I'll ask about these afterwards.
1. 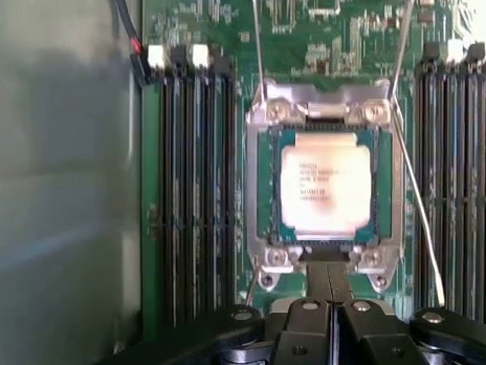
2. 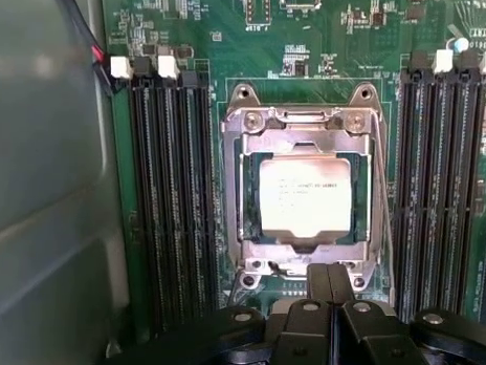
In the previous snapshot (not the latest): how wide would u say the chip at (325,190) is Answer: 1.7 in
